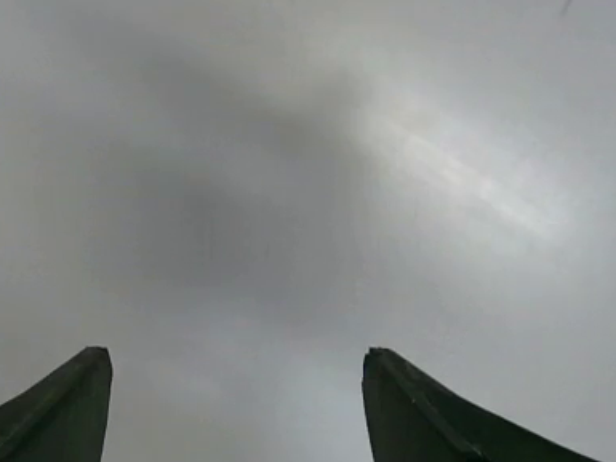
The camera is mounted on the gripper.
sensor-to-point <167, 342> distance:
30.2 centimeters
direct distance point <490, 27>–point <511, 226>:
8.5 centimeters
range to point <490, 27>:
27.4 centimeters
